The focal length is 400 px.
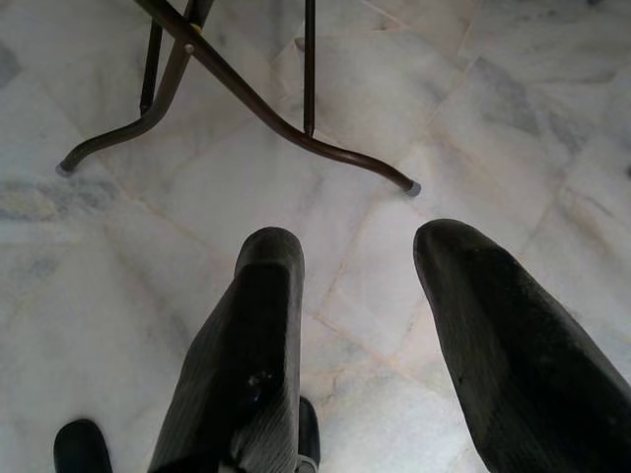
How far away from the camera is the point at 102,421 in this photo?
62.3cm

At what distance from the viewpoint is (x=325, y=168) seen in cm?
74.3

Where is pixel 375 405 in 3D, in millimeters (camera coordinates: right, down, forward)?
(96, 276, 642)

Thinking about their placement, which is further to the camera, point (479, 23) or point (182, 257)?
point (479, 23)

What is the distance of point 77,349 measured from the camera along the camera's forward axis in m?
0.65

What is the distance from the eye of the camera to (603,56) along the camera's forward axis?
848 millimetres

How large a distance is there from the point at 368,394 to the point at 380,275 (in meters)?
0.20

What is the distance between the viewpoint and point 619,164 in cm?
78.5

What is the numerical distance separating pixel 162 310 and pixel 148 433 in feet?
0.62

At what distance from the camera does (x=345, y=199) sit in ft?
2.39

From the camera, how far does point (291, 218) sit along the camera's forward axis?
2.348 feet

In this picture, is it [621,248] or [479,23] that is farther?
[479,23]

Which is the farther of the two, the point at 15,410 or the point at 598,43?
the point at 598,43

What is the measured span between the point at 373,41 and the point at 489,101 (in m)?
0.27

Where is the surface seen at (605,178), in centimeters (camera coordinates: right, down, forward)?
(56.6, -10.9, 77.3)

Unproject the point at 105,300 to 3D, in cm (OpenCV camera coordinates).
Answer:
(-35.3, 11.0, 66.8)

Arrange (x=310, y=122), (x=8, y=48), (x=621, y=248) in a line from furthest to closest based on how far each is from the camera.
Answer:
(x=8, y=48) > (x=621, y=248) > (x=310, y=122)

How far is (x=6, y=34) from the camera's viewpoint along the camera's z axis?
0.85 metres

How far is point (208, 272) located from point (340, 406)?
0.31 m

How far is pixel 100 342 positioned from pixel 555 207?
844 millimetres

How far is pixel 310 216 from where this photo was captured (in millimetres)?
717

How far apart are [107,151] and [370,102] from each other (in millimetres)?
512

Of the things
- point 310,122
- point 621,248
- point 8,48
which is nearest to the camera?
point 310,122
